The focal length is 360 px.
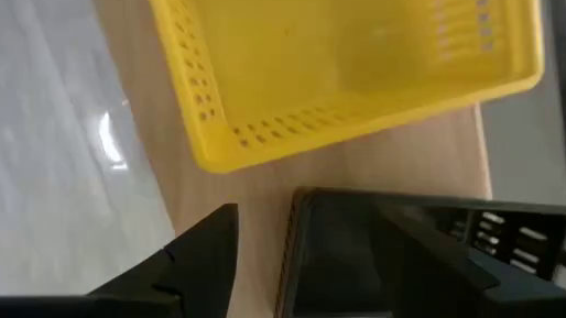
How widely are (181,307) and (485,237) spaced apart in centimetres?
23.6

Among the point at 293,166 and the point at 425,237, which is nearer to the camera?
the point at 425,237

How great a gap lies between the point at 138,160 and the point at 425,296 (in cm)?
20.3

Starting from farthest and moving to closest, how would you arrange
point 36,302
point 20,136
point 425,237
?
point 20,136 > point 425,237 > point 36,302

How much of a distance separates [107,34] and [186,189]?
0.091 m

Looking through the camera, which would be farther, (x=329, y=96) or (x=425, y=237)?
(x=329, y=96)

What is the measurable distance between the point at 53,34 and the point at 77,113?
4.8cm

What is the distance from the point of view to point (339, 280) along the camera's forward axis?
0.839 ft

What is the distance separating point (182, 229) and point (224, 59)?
0.102 m

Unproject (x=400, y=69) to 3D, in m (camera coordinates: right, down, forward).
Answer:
(0.075, -0.057, 0.231)

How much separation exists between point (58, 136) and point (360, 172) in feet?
0.633

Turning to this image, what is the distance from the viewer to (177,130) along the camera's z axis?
0.195 metres

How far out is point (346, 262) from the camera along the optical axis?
254mm

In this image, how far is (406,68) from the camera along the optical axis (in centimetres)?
23.1

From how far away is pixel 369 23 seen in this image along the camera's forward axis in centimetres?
22.4

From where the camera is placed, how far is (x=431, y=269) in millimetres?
73

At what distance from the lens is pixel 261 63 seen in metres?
0.216

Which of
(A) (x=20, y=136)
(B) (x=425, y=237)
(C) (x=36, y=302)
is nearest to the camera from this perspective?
(C) (x=36, y=302)

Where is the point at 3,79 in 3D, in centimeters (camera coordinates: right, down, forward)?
(-16.5, -4.7, 20.8)

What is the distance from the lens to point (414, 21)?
0.227 m

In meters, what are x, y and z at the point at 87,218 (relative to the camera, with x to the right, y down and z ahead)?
(-0.128, 0.039, 0.230)

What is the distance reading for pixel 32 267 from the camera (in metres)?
0.227
